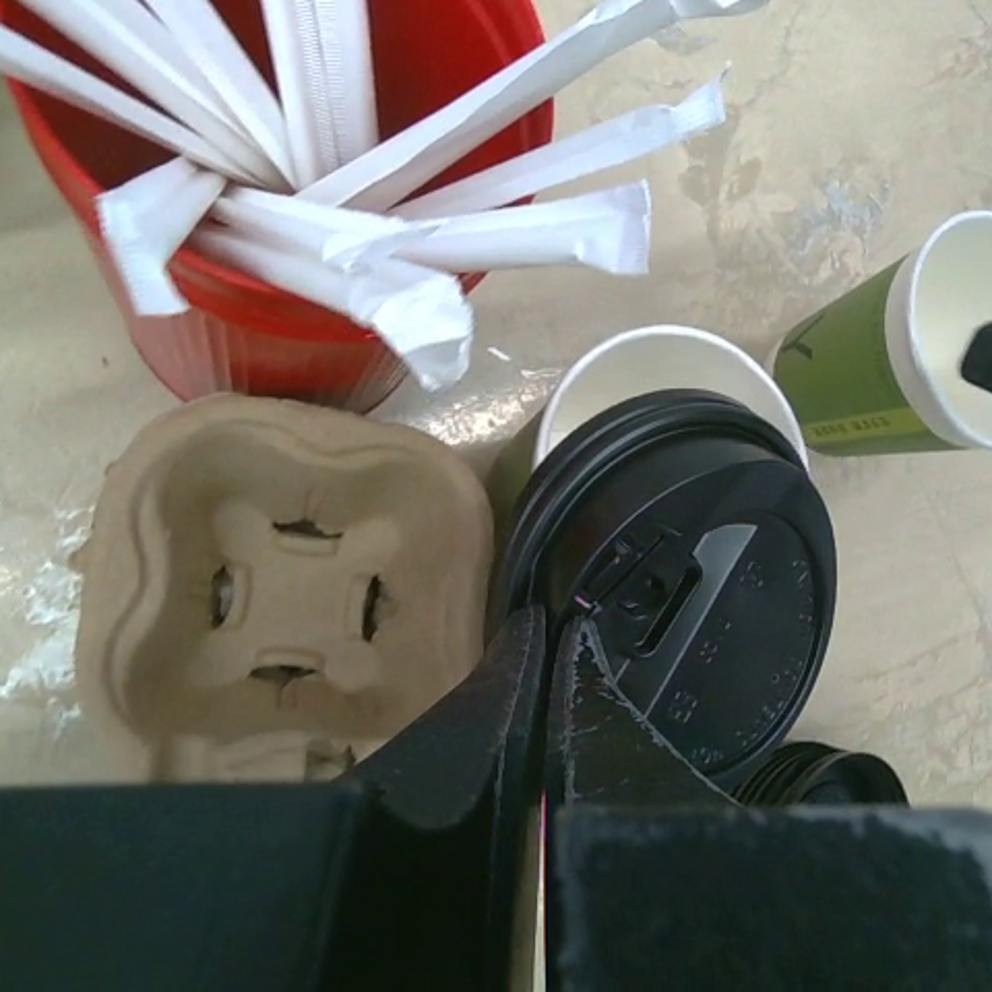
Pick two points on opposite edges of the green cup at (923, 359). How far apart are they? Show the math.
Physical span ≈ 7.4 cm
Edge pixels: (922, 247), (925, 450)
Span in pixels = √((925 − 922)² + (450 − 247)²) = 203 px
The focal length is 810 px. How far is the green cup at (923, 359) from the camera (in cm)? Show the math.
Depth = focal length × physical span / span in pixels = 810 × 7.4 / 203 = 29.5 cm
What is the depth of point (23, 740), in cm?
25.5
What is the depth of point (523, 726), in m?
0.093
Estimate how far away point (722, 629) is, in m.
0.165
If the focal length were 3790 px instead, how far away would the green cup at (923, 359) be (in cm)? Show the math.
Depth = focal length × physical span / span in pixels = 3790 × 7.4 / 203 = 138.2 cm
